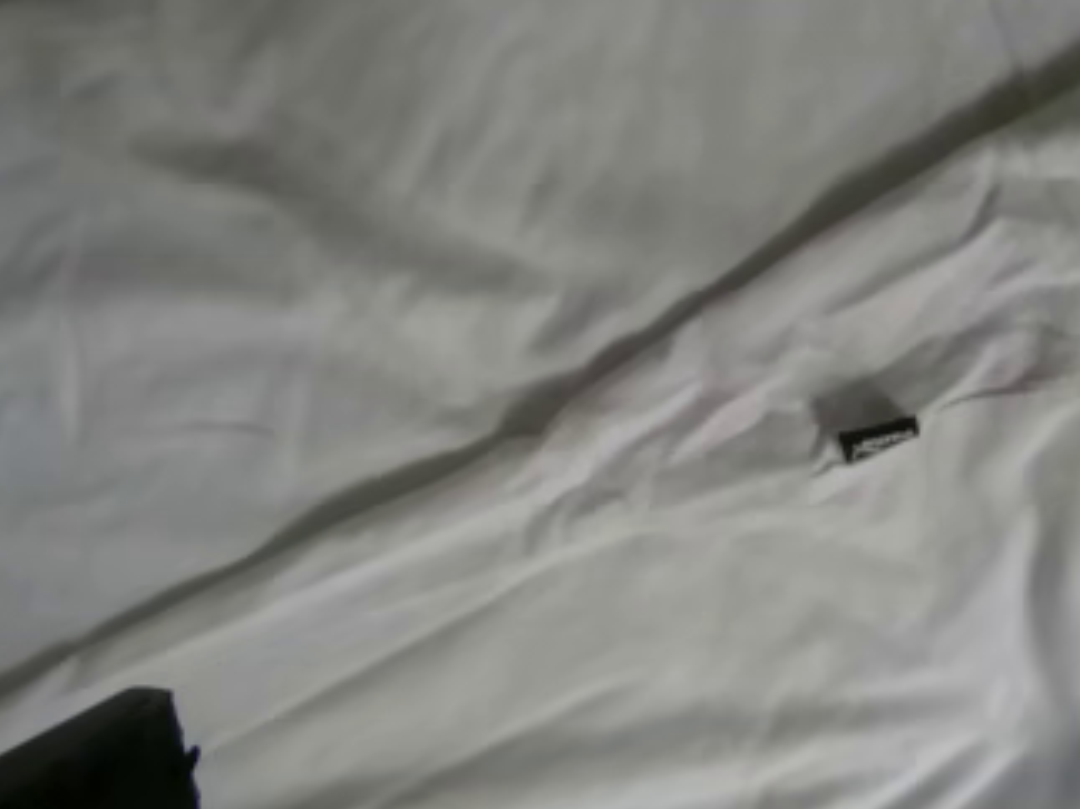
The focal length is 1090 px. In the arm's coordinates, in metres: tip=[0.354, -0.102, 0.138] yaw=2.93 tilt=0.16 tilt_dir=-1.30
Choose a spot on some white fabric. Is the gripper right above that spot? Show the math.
White fabric: pixel (259, 335)
Going straight down, the gripper lands at: (747, 328)
Offset right in the picture ~ -0.110 m
Offset up in the picture ~ -0.005 m
Picture right, in the arm's axes = (cos(yaw), sin(yaw)) = (cos(2.93), sin(2.93)) = (-0.978, 0.210)
Picture up, in the arm's axes = (-sin(yaw), cos(yaw)) = (-0.210, -0.978)
Move = offset right * picture right + offset up * picture up = -0.110 * (-0.978, 0.210) + (-0.005) * (-0.210, -0.978) = (0.109, -0.018) m
New position = tip + move = (0.354, -0.102) + (0.109, -0.018) = (0.463, -0.120) m
Distance to move = sqrt(0.109**2 + (-0.018)**2) = 0.110 m
Lined up (within 0.02 m)? 0.110 >= 0.02, so no
